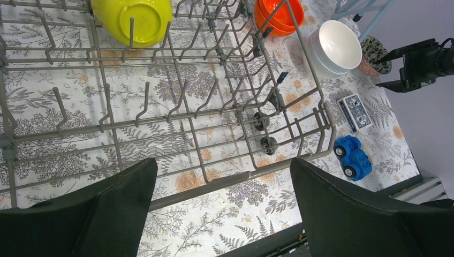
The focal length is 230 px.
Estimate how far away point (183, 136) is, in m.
0.38
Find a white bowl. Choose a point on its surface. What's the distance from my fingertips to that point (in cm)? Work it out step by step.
Where the fingertips would meet: at (224, 160), depth ≈ 14.9 cm
White bowl: at (336, 44), depth ≈ 49.8 cm
Forward = object depth - fingertip depth = 49.8 - 14.9 = 34.9 cm
Right of the fingertips ≈ 23.9 cm
Down from the fingertips ≈ -20.8 cm
Distance = sqrt(forward^2 + right^2 + down^2) = sqrt(34.9^2 + 23.9^2 + (-20.8)^2) = 47.1 cm
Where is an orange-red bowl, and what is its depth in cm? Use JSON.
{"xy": [278, 33], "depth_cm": 49.3}
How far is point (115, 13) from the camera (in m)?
0.29
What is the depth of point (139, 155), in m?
0.34
